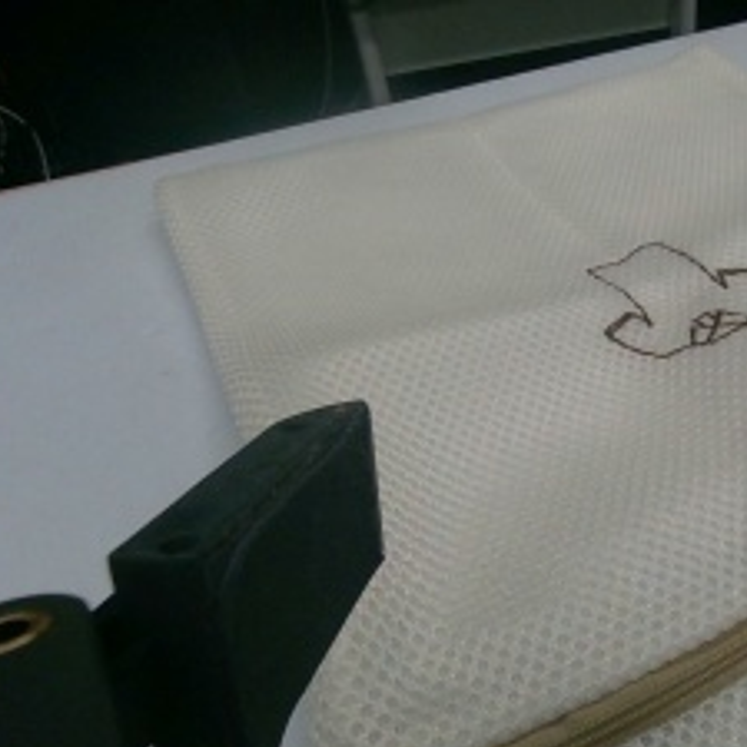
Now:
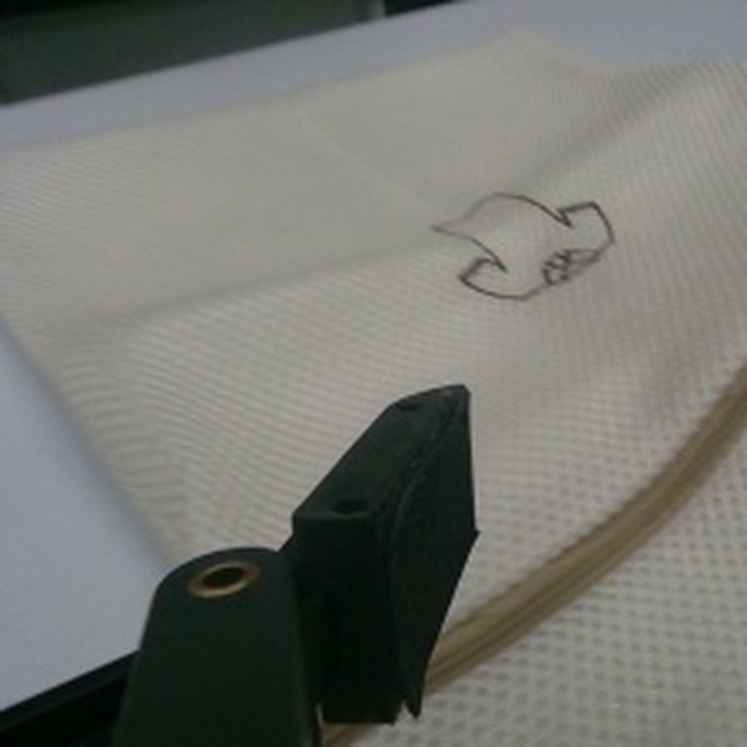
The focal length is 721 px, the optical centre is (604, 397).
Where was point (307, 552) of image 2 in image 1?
on the gripper
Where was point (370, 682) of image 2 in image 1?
on the gripper
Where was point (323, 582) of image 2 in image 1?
on the gripper
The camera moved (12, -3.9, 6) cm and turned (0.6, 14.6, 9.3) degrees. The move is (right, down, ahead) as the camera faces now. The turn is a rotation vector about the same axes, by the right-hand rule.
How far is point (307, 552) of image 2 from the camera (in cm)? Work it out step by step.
Same point in image 1: it moves with the camera, so can't triangulate
Depth ≈ 7.1 cm
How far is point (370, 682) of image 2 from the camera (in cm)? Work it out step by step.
Same point in image 1: it moves with the camera, so can't triangulate
Depth ≈ 7.3 cm
